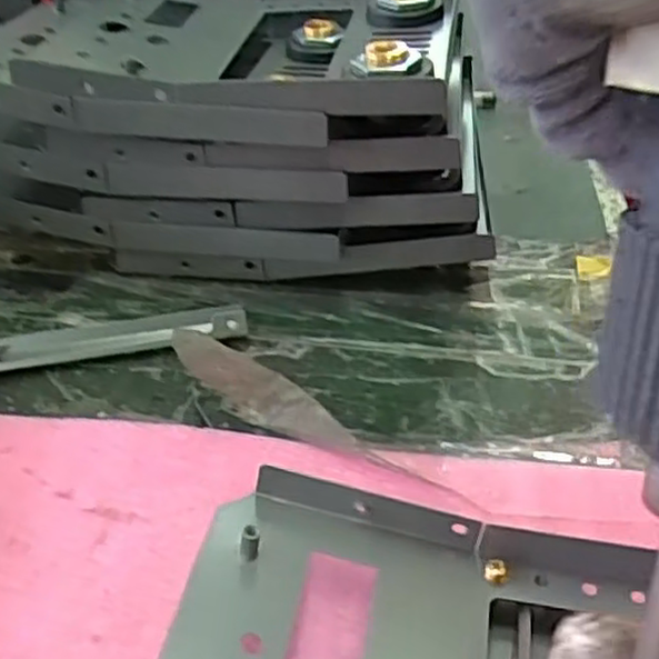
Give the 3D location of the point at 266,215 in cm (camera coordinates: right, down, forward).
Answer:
(-2.8, -5.1, 35.8)

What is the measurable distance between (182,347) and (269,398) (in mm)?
38

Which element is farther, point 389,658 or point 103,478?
point 103,478

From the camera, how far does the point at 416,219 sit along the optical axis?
357 millimetres

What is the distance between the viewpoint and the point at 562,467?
0.30 metres

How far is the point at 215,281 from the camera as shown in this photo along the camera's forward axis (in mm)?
390

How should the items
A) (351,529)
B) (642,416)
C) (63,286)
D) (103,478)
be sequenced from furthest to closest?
1. (63,286)
2. (103,478)
3. (351,529)
4. (642,416)

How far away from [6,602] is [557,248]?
257mm

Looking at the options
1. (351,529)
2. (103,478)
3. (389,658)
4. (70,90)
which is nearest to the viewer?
(389,658)

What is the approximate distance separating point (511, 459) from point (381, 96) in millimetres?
147

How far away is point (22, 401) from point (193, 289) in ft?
0.31

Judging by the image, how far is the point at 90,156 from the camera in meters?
0.35

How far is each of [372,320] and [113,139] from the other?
13.9 centimetres

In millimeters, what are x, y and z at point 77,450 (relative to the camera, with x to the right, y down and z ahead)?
(-92, 44, 297)

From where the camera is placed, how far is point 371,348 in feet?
1.17

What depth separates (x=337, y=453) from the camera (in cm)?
30.0

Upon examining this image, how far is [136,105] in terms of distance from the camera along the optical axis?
33.1cm

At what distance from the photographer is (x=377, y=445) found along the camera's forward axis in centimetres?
30.5

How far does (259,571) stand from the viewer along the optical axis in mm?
241

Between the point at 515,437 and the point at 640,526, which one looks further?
the point at 515,437

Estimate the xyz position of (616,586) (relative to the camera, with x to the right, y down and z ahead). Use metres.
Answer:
(0.087, 0.078, 0.249)

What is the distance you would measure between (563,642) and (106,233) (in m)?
0.29

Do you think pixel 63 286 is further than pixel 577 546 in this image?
Yes
